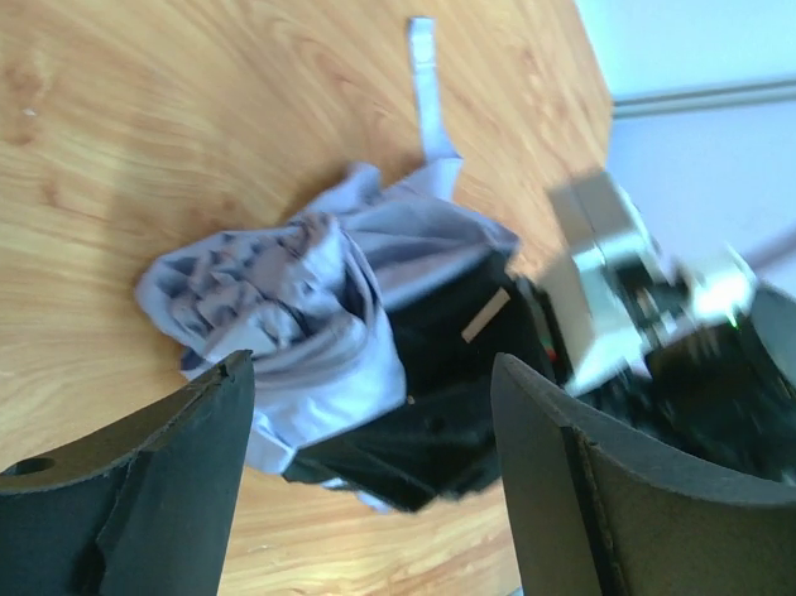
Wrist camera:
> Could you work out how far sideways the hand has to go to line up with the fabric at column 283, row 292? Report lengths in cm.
left by 3.1cm
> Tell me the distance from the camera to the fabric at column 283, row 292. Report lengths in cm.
around 18.5cm
